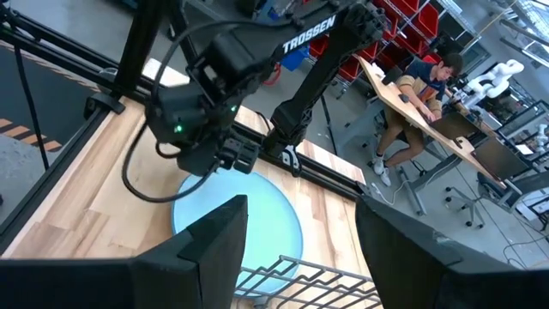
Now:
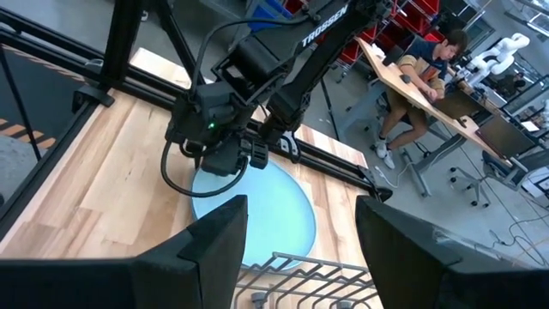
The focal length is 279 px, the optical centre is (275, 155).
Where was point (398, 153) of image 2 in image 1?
[395, 170]
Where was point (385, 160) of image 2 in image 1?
[382, 177]
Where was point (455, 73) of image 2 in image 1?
[452, 94]
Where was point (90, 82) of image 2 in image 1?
[103, 90]
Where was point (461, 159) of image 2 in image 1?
[456, 179]
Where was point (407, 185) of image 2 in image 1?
[402, 203]
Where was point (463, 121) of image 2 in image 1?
[459, 142]
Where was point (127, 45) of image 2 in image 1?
[142, 56]
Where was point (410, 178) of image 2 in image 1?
[406, 197]
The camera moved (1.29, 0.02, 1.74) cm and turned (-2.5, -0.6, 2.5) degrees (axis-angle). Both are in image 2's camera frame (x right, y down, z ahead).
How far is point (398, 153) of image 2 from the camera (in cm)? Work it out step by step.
Same point in image 1: (395, 170)
Lens distortion: small
Corrected for the turn = (395, 170) rotated by (2.5, 0.6, -2.5) degrees = (399, 153)
Shift in x = 399 - 398 = 1 px, too small to triangulate
Depth ≈ 328.0 cm
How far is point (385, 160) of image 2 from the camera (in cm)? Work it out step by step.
Same point in image 1: (382, 177)
Lens distortion: small
Corrected for the turn = (382, 177) rotated by (2.5, 0.6, -2.5) degrees = (386, 160)
Shift in x = 386 - 385 = 1 px, too small to triangulate
Depth ≈ 289.4 cm
